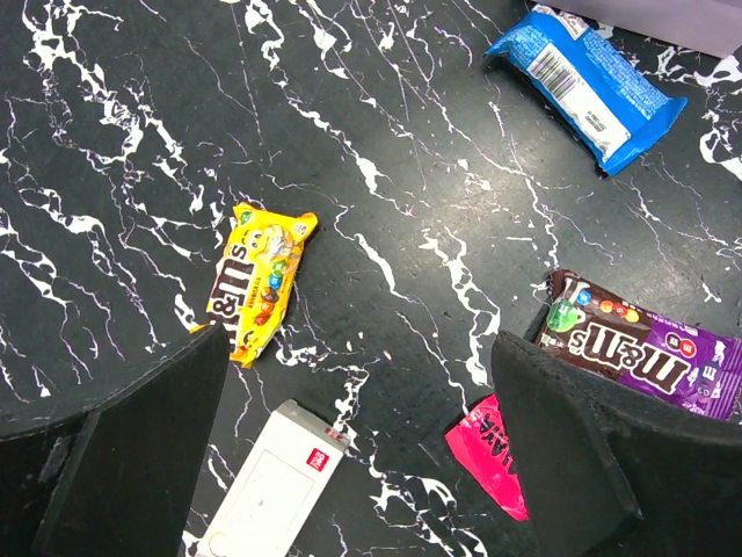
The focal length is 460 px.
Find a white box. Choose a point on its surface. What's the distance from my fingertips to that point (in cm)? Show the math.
Where the fingertips would meet: at (356, 339), depth: about 14.9 cm
White box: at (273, 489), depth: about 30.0 cm
Forward = object depth - fingertip depth = 30.0 - 14.9 = 15.1 cm
Right of the fingertips: about -5.8 cm
Down from the fingertips: about 11.9 cm
Distance = sqrt(forward^2 + right^2 + down^2) = sqrt(15.1^2 + (-5.8)^2 + 11.9^2) = 20.1 cm
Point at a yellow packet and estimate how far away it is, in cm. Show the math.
Location: (261, 280)
Opposite edges: (217, 268), (290, 294)
Apparent size = sqrt((290 - 217)^2 + (294 - 268)^2) = 77 px
True size: about 5.5 cm
Distance from the camera = focal length * true size / apparent size = 460 * 5.5 / 77 = 32.9 cm
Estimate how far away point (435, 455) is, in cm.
32.0
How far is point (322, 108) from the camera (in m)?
0.342
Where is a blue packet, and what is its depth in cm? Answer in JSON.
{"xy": [586, 85], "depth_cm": 28.8}
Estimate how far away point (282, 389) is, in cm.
33.9
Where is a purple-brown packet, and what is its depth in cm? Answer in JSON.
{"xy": [644, 349], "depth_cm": 28.1}
